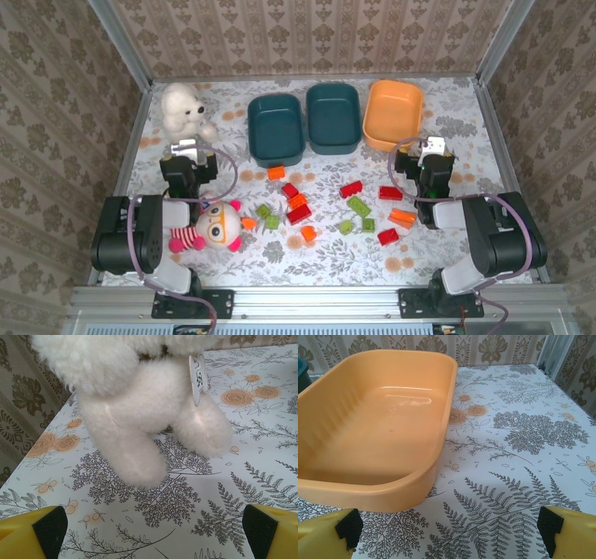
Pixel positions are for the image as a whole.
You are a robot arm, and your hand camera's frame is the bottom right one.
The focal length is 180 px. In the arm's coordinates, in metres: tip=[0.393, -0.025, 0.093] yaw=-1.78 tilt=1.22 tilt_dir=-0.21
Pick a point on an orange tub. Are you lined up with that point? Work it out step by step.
Orange tub: pixel (368, 494)
Where the gripper would land, going straight down: (449, 557)
Offset right in the image ≈ -0.055 m
Offset up in the image ≈ 0.021 m
Image right, in the arm's axes = (cos(yaw), sin(yaw)) = (cos(-1.78), sin(-1.78)) = (-0.208, -0.978)
Image up, in the arm's axes = (-sin(yaw), cos(yaw)) = (0.978, -0.208)
Move = offset right × image right + offset up × image up = -0.055 × (-0.208, -0.978) + 0.021 × (0.978, -0.208) = (0.032, 0.049) m
New position = tip + move = (0.393, -0.025) + (0.032, 0.049) = (0.425, 0.024) m
Length of the move = √(0.032² + 0.049²) = 0.059 m
Lined up (within 0.02 m)? 0.059 ≥ 0.02, so no
